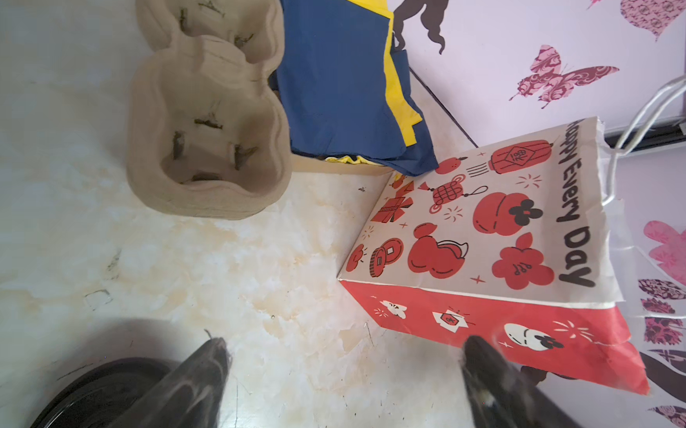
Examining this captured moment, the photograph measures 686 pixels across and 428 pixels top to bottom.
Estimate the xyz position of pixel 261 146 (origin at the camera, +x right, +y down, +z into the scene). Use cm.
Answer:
(-6.8, -5.3, 21.8)

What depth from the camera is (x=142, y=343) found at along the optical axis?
0.208 meters

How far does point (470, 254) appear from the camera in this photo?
0.791 feet

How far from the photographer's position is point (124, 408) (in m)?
0.177

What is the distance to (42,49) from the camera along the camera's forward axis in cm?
18.5

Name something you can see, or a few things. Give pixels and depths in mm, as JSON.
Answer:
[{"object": "pulp cup carrier", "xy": [205, 136], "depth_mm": 216}]

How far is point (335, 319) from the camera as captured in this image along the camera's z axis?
0.337m

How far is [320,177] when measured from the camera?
1.135ft

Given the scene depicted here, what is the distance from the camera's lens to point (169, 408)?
0.068m

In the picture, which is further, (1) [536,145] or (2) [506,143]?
(2) [506,143]

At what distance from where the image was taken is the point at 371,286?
30.6 cm

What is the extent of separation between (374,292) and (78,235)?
0.894 feet

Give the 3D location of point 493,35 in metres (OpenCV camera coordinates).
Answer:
(0.298, -0.332, 0.511)

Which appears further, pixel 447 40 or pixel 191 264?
pixel 447 40

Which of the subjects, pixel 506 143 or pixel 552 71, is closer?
pixel 506 143

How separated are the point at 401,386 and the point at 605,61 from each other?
27.81 inches

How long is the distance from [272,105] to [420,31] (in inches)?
17.58

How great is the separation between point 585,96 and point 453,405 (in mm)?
702
